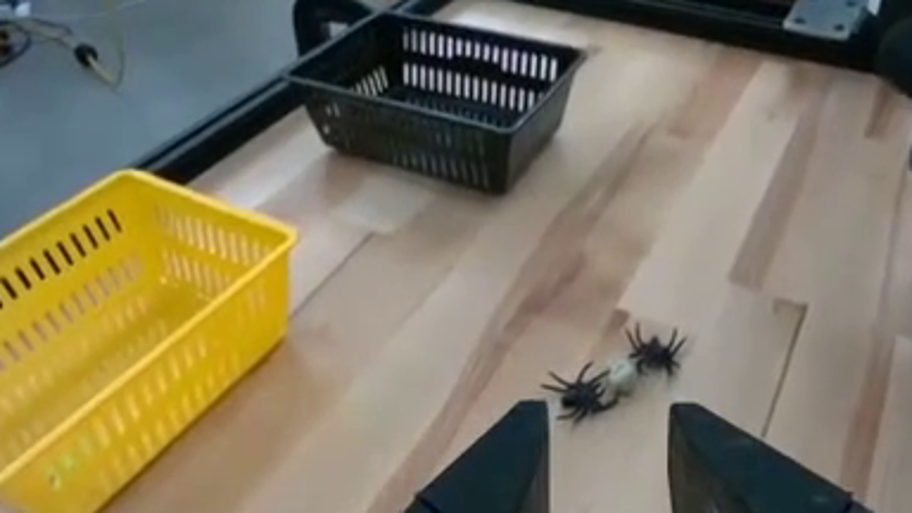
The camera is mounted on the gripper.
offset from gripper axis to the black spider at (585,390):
Right 0.009 m, then down 0.098 m.
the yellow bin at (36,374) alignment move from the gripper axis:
Left 0.238 m, then down 0.092 m.
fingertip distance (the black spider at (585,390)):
0.234 m.
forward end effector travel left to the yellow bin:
0.213 m.
